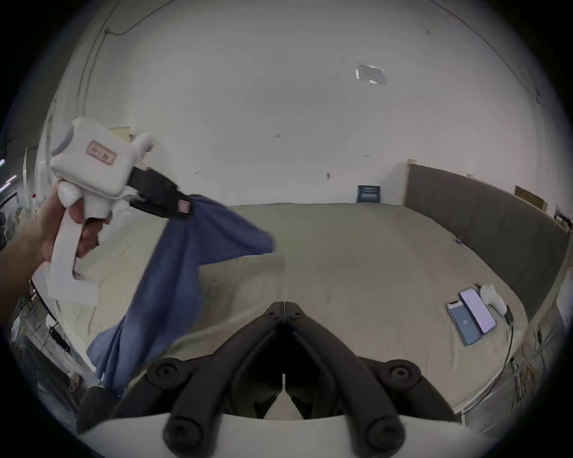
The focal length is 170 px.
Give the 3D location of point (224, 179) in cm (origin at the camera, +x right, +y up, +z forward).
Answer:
(-44.4, 35.7, 113.9)

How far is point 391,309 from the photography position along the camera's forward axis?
324mm

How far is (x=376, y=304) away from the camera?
1.137 ft

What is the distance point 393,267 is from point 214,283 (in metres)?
0.54

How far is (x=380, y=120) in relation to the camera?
0.90 m

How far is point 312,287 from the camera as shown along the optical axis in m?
0.42

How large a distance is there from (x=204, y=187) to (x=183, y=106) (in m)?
0.69

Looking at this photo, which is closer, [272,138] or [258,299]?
[258,299]

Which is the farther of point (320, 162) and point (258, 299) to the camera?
point (320, 162)

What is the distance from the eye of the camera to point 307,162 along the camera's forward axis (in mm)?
1064

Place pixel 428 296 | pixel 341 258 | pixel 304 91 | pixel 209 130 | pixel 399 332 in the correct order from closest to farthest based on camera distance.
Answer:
pixel 399 332 → pixel 428 296 → pixel 341 258 → pixel 304 91 → pixel 209 130

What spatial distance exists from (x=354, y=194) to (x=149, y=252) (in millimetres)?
1263

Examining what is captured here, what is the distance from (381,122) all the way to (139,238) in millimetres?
1693

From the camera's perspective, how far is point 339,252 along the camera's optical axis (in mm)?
562

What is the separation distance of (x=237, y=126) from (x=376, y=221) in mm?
1042

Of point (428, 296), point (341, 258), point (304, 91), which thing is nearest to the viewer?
point (428, 296)

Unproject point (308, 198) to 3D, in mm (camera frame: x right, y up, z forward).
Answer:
(150, 217, 1165)

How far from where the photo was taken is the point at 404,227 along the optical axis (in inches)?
26.95

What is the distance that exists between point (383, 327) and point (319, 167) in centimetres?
100.5

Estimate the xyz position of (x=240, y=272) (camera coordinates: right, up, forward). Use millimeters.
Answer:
(-139, -130, 488)

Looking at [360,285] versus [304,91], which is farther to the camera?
[304,91]

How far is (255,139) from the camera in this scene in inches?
40.02

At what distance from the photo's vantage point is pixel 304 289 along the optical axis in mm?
417
